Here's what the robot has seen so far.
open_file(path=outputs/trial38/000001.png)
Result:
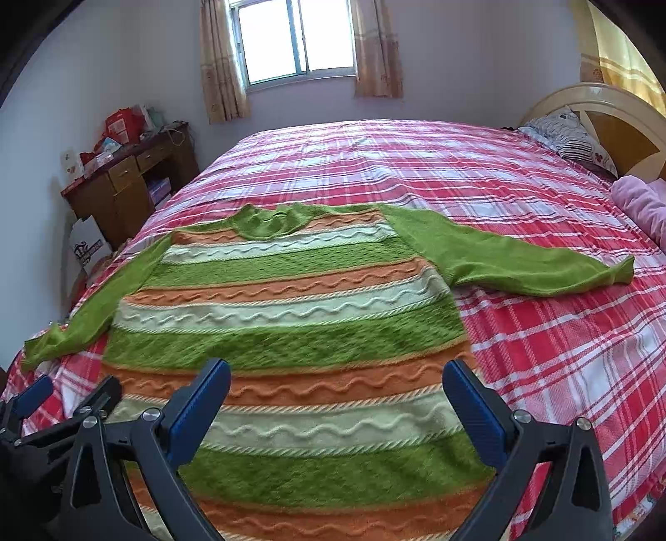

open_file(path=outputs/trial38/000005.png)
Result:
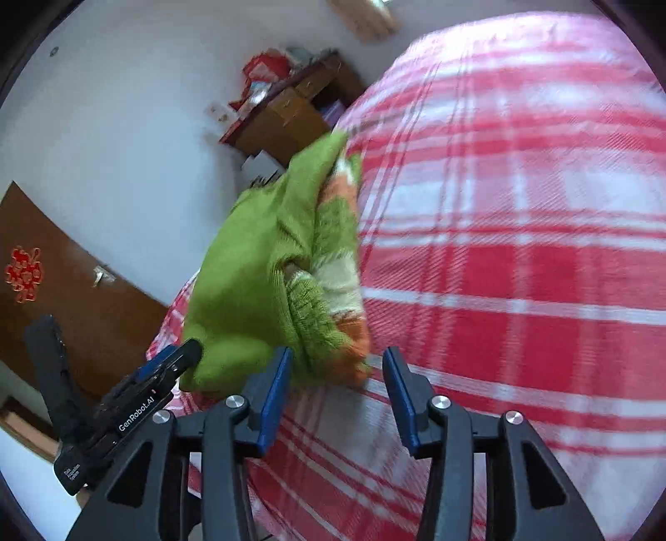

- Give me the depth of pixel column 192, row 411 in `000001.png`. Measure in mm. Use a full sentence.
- Pixel column 192, row 411 in `000001.png` lies at roughly 74 millimetres from the camera.
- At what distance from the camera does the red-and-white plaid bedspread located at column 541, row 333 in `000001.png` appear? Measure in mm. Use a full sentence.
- Looking through the camera, the red-and-white plaid bedspread located at column 541, row 333 in `000001.png` is about 190 millimetres away.
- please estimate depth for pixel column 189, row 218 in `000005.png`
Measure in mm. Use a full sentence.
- The estimated depth of pixel column 189, row 218 in `000005.png` from the camera is 1431 millimetres.
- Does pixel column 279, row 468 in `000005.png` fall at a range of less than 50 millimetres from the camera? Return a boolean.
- False
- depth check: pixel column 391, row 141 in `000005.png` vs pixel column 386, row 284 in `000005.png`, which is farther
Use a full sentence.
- Comparing pixel column 391, row 141 in `000005.png` with pixel column 386, row 284 in `000005.png`, the object at greater depth is pixel column 391, row 141 in `000005.png`.
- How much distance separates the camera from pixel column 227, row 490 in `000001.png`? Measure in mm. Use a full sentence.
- Pixel column 227, row 490 in `000001.png` sits 130 millimetres from the camera.
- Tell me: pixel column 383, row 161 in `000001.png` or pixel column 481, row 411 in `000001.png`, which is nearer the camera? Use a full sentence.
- Of the two, pixel column 383, row 161 in `000001.png` and pixel column 481, row 411 in `000001.png`, the one nearest the camera is pixel column 481, row 411 in `000001.png`.
